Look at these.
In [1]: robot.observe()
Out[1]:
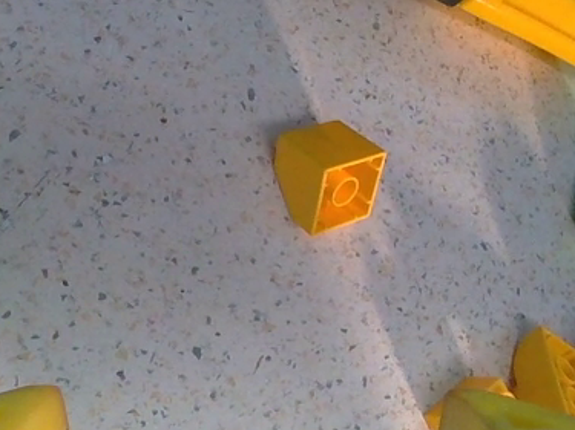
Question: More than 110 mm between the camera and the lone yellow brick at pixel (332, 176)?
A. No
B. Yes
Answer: B. Yes

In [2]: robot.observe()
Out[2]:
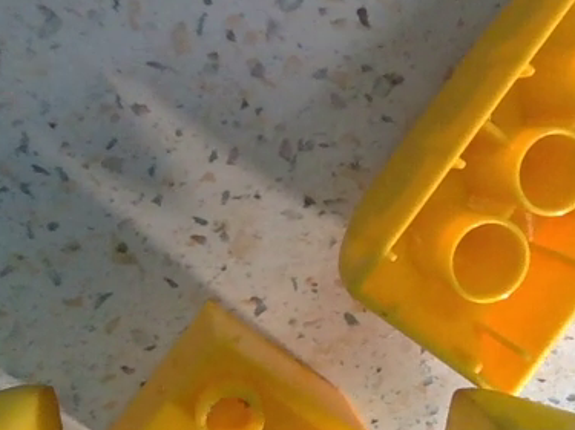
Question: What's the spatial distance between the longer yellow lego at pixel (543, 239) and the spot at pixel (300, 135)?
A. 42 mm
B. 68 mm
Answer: A. 42 mm

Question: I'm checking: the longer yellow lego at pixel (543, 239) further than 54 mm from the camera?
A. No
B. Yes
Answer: B. Yes

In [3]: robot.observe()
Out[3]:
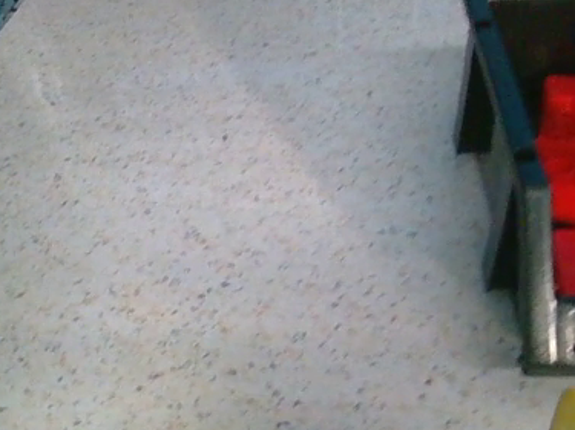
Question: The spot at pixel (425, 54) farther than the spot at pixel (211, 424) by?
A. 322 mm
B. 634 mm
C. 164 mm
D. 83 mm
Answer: C. 164 mm

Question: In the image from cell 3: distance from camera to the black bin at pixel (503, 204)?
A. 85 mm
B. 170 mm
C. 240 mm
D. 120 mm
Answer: C. 240 mm

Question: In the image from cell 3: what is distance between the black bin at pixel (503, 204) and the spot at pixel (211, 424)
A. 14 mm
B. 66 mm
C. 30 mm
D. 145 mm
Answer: D. 145 mm

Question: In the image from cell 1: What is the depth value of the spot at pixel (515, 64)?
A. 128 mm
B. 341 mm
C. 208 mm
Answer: B. 341 mm

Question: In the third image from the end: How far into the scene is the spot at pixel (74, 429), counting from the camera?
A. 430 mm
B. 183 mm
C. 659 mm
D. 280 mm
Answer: B. 183 mm

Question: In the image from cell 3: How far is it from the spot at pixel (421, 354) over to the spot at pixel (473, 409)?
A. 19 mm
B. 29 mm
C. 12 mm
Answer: B. 29 mm

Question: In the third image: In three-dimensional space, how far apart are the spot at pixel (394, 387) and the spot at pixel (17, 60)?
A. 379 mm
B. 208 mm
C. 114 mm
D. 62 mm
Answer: A. 379 mm

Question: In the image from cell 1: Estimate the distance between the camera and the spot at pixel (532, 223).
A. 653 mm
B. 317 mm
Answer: B. 317 mm

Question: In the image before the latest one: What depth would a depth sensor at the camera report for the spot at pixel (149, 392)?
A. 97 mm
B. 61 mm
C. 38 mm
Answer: A. 97 mm

